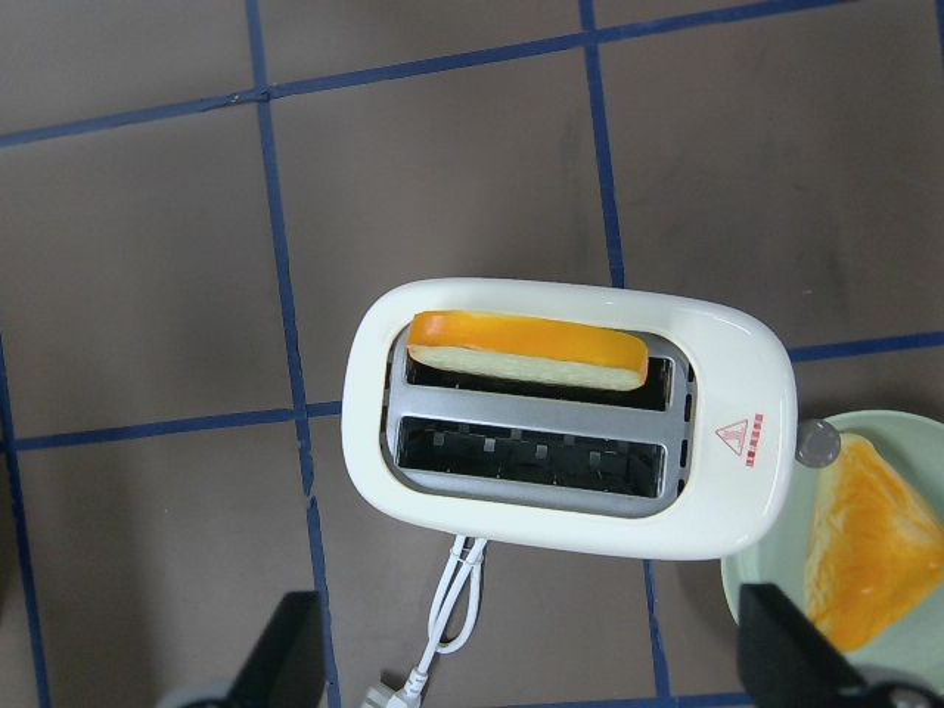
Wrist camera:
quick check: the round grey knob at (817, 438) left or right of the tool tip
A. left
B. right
B.
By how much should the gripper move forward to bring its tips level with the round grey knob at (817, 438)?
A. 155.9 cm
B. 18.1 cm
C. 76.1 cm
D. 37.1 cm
B.
